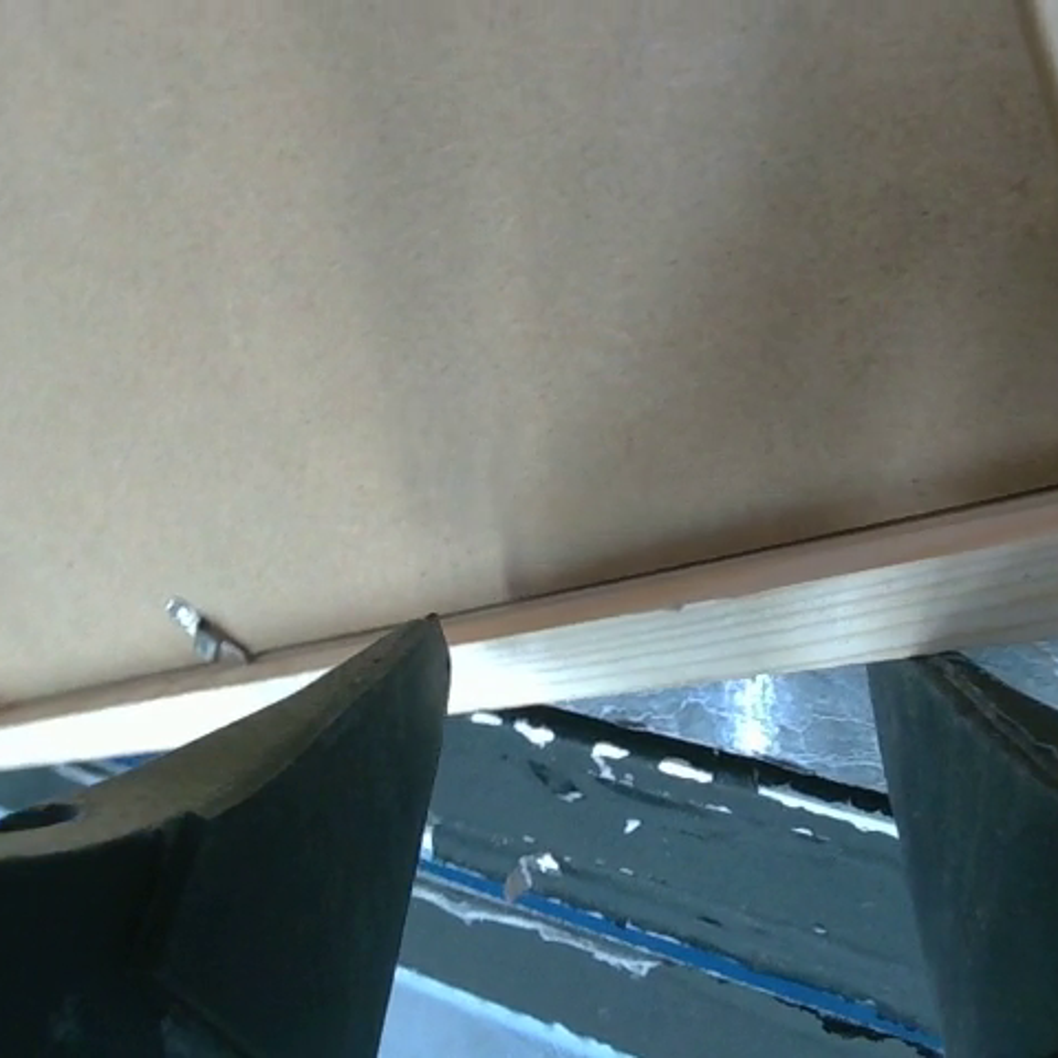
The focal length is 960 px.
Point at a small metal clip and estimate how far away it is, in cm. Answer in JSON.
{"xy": [214, 649], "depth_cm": 21.2}
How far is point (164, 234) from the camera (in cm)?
15.3
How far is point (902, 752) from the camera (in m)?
0.13
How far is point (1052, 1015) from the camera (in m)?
0.08
